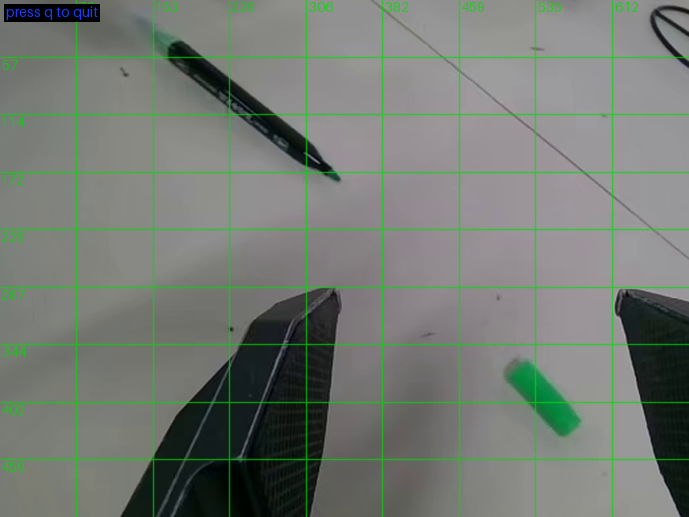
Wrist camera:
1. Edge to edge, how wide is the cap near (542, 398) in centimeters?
1.4 cm
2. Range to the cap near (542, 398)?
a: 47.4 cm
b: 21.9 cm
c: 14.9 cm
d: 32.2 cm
b
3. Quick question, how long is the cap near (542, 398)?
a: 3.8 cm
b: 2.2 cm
a
